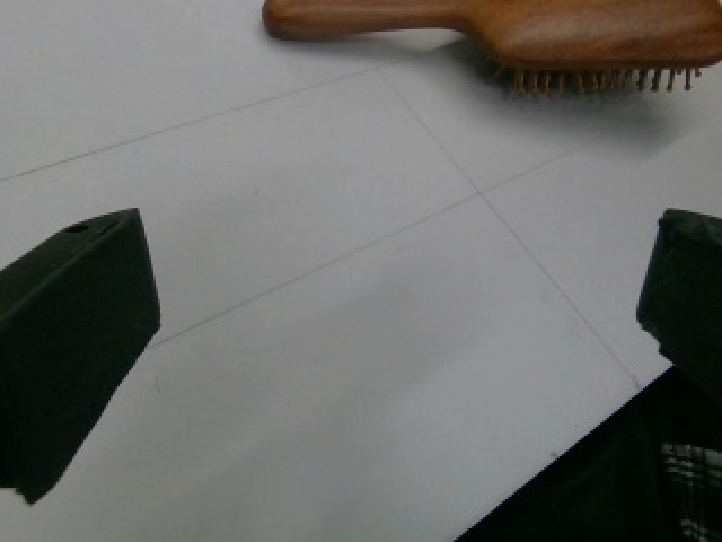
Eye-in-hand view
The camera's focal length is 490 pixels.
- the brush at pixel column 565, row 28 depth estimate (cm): 24
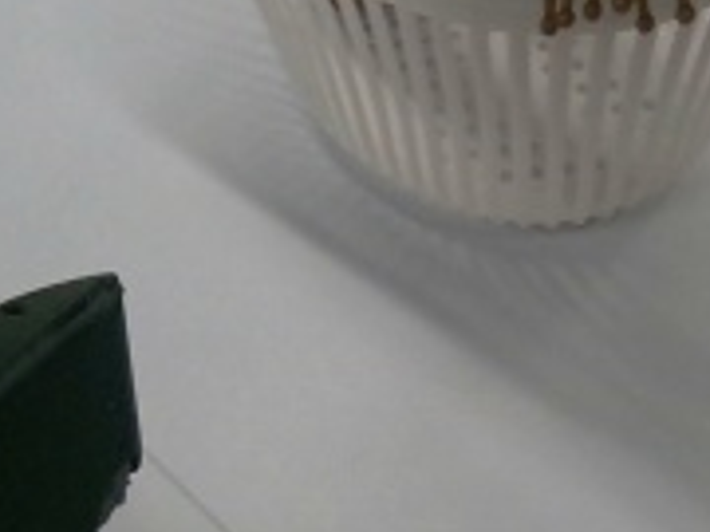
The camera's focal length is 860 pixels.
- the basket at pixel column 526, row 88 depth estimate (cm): 16
